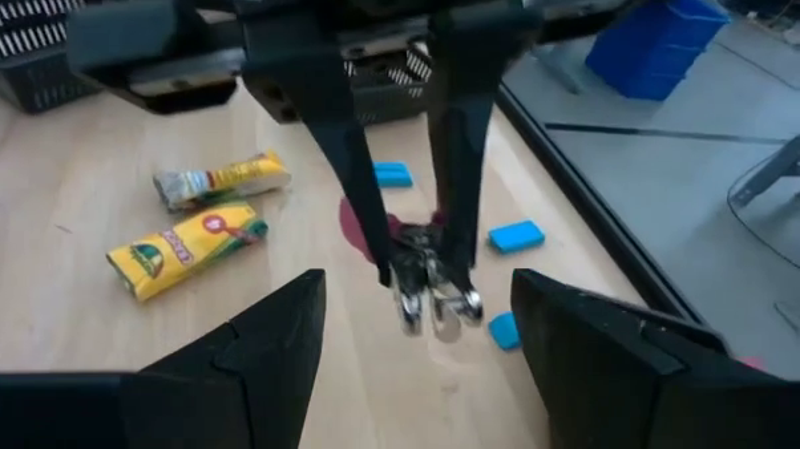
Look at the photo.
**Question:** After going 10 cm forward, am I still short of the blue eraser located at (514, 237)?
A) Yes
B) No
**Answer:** A

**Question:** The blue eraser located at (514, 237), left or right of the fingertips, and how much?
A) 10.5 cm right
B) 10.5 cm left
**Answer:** A

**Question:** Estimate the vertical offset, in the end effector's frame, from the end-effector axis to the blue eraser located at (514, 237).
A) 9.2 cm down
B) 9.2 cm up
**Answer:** A

